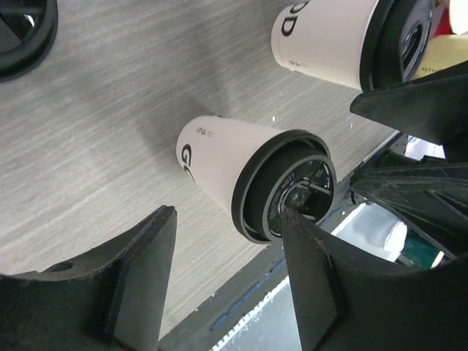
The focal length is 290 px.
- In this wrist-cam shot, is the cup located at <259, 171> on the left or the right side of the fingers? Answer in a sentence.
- For the cup located at <259, 171>, it's right.
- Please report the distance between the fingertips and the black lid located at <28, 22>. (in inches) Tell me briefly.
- 5.5 inches from the fingertips.
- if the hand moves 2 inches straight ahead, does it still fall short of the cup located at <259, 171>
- no
